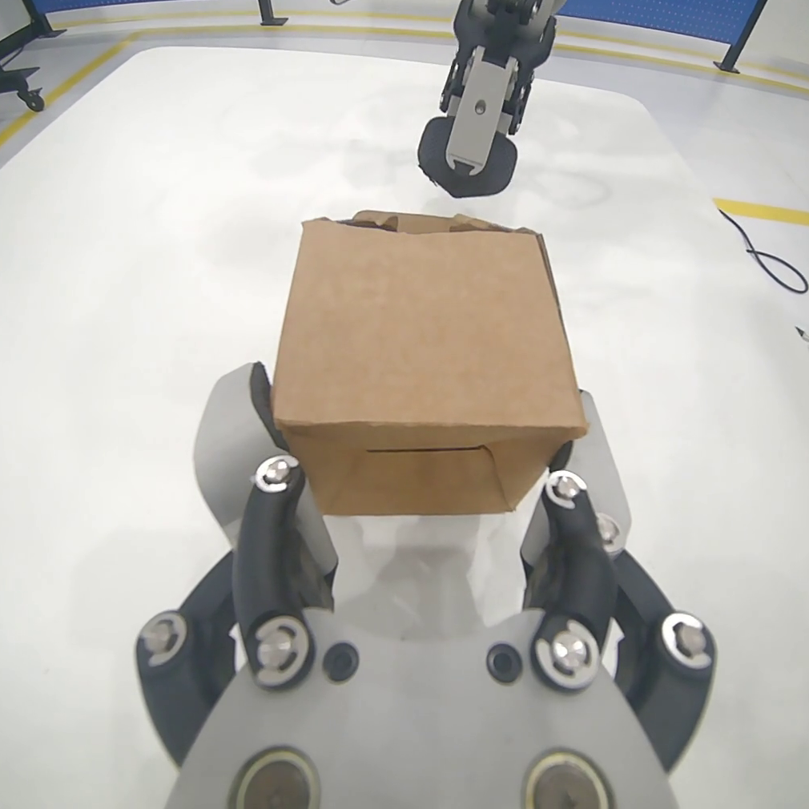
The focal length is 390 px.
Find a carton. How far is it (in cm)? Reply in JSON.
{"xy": [420, 341], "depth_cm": 10.4}
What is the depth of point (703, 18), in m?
2.123
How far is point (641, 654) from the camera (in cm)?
7.1
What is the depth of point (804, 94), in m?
2.193
